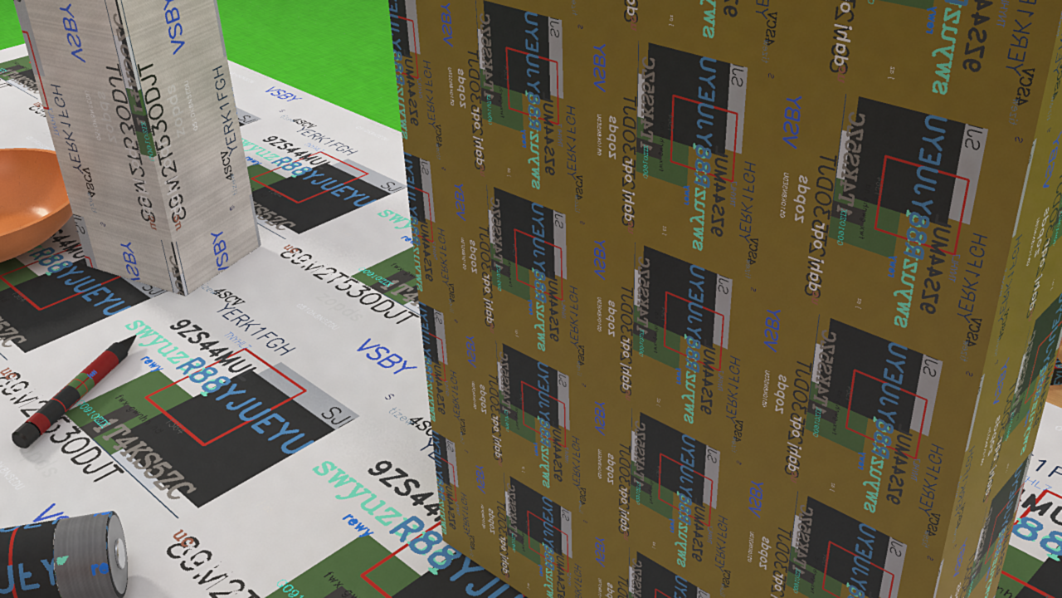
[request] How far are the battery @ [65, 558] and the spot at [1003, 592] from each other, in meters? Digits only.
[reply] 0.346
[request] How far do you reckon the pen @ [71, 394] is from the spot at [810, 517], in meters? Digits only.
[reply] 0.371
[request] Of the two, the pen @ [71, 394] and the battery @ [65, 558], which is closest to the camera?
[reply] battery
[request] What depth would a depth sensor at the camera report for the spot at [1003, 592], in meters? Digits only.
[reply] 0.420
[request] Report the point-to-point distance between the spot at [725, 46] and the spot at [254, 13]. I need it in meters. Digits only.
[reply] 3.052
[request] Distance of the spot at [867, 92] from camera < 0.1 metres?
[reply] no
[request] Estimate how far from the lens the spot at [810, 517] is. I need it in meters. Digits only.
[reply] 0.305
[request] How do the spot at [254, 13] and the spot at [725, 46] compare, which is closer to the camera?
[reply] spot at [725, 46]
